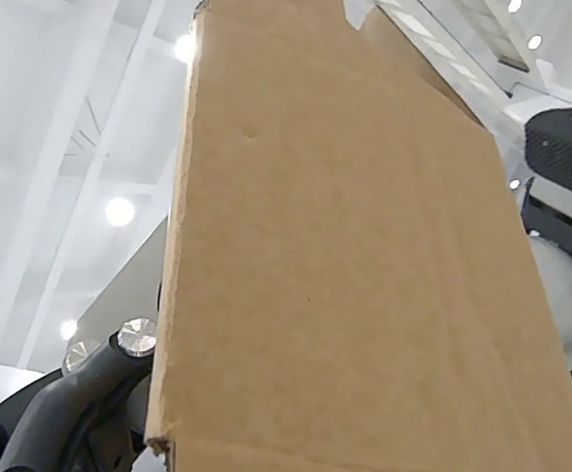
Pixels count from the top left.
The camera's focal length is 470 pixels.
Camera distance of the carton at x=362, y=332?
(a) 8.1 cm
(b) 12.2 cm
a
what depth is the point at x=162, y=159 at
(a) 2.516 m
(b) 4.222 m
b
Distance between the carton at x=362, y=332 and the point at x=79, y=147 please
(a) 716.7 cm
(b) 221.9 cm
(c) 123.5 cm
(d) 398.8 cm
d
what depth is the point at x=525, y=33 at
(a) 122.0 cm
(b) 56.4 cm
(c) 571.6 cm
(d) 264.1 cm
c
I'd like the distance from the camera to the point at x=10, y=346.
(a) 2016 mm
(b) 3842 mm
b
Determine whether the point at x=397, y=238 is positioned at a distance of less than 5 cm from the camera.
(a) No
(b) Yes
a
